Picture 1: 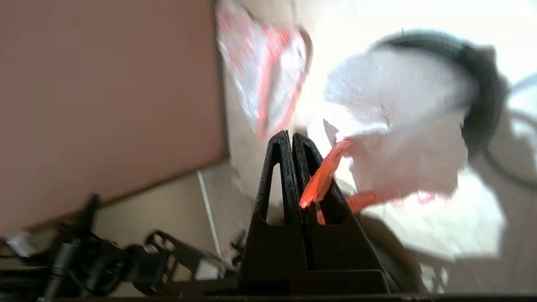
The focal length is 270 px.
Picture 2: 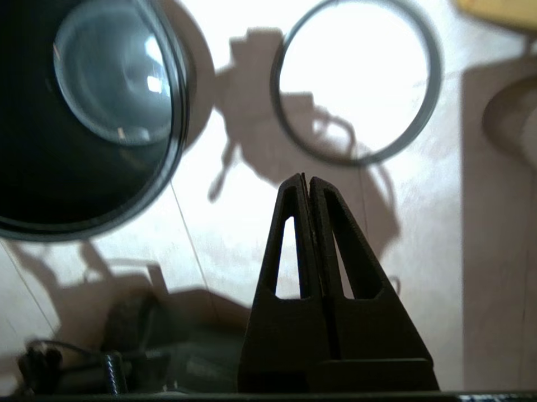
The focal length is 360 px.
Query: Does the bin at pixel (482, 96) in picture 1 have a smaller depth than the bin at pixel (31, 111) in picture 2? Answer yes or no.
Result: no
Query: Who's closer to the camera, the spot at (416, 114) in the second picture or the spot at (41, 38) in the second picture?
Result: the spot at (41, 38) in the second picture
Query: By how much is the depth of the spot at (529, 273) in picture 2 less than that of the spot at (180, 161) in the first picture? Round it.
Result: 10 inches
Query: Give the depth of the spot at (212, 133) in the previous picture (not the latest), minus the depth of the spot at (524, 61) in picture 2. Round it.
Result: 18 inches
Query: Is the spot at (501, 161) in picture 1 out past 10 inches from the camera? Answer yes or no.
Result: yes
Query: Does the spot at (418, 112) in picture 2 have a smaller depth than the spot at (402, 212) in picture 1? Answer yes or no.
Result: yes
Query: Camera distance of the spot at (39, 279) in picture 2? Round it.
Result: about 26 inches
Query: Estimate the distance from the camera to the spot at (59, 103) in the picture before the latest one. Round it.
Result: about 25 inches
